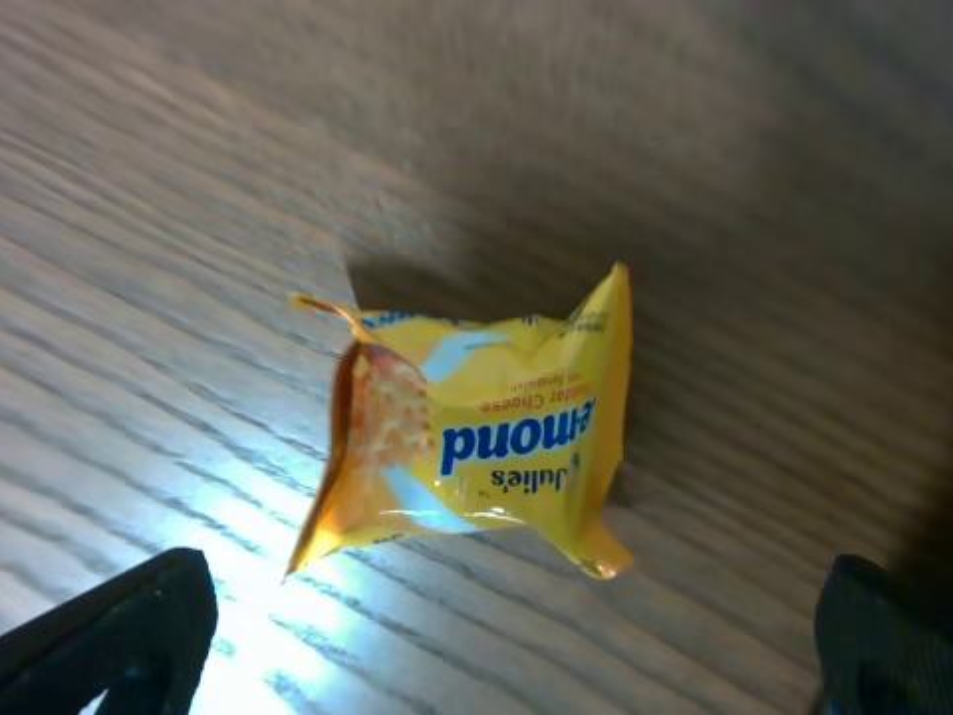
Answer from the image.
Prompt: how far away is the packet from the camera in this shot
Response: 11.3 cm.

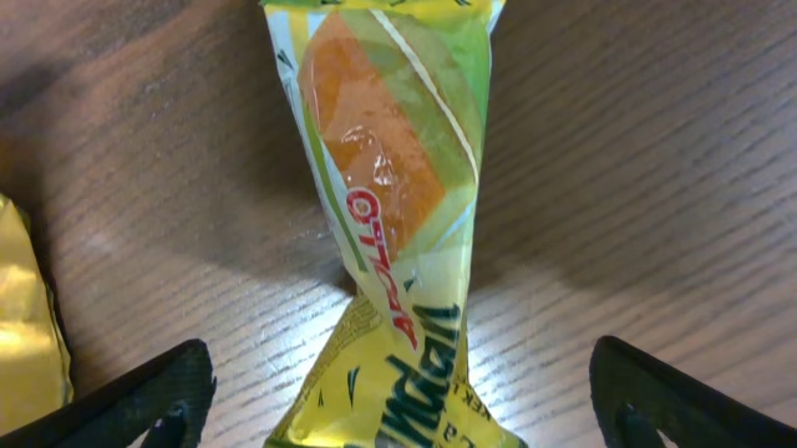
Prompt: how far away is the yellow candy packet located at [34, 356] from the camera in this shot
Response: 11.8 cm.

